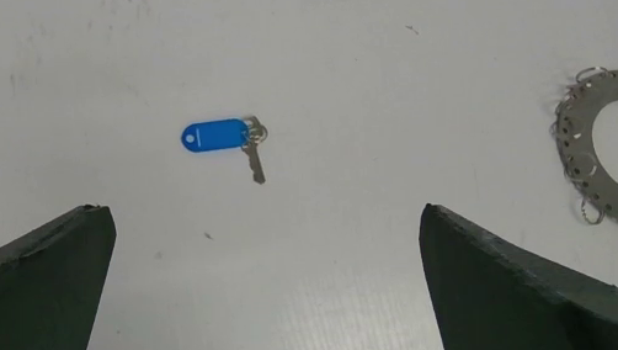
I need the actual distance from the spot at column 580, row 338 to the spot at column 282, row 0, not the on-screen one. Give it in metres.
around 0.397 meters
I need the actual distance from the spot at column 446, row 236 to the spot at column 313, row 266, not the on-screen one. Give it in metres.
around 0.248 meters
I need the actual distance from the spot at column 488, row 237 to the spot at column 41, row 208, not the on-screen one. Give it in metres.
around 0.327 meters
what is distance of the spot at column 446, row 236 to the camera
Give it in metres.
around 0.131 meters
For the spot at column 282, row 0 and the spot at column 313, row 266, whose distance to the camera is larger?
the spot at column 282, row 0
What depth would a depth sensor at the camera report for the spot at column 488, row 237, in metres?
around 0.119 meters
Estimate the distance from the camera to the spot at column 580, row 338. Give it in metres.
around 0.076 meters
Camera-to-spot at column 112, row 305 range, in metres?
around 0.346 meters
